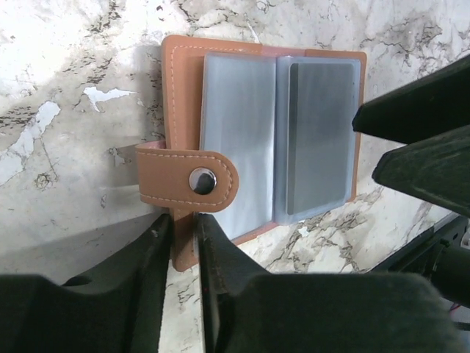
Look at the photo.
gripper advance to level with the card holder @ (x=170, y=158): 0.3 inches
